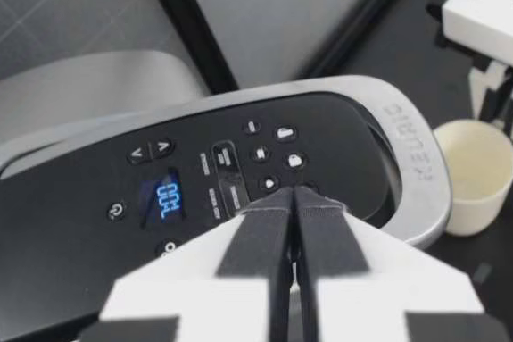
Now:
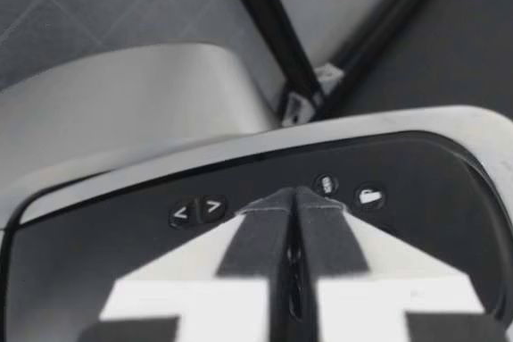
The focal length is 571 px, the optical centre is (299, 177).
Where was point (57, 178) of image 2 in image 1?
[31, 144]
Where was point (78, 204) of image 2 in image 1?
[50, 159]
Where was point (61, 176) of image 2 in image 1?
[34, 142]
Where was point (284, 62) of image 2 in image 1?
hidden
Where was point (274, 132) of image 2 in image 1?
[209, 98]
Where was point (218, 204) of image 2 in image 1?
[166, 144]
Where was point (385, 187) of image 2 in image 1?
[297, 126]
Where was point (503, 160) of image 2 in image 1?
[385, 108]
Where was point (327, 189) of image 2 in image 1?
[252, 129]
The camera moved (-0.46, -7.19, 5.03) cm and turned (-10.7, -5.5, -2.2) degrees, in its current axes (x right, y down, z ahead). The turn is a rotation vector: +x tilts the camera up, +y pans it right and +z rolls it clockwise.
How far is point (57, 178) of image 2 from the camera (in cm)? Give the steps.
In image 1: (31, 144)
Lens distortion: small
With the camera's turn undone = (31, 144) rotated by (10.7, 5.5, 2.2) degrees = (92, 29)
Shift in y = 29 − 178 = -149 px
Pixels from centre = 29 − 177 = -148 px
Depth = (focal length × move down − pixels from centre × move ahead) / shift = (571 × (-7.19) − (-148) × 5.03) / (-149) = (-4105.49 − (-744.44)) / (-149) = -3361.05 / (-149) = 22.6 cm
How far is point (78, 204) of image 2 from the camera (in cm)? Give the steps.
In image 1: (50, 159)
Lens distortion: small
With the camera's turn undone = (50, 159) rotated by (10.7, 5.5, 2.2) degrees = (111, 44)
Shift in y = 44 − 204 = -160 px
Pixels from centre = 44 − 177 = -133 px
Depth = (focal length × move down − pixels from centre × move ahead) / shift = (571 × (-7.19) − (-133) × 5.03) / (-160) = (-4105.49 − (-668.99)) / (-160) = -3436.5 / (-160) = 21.5 cm
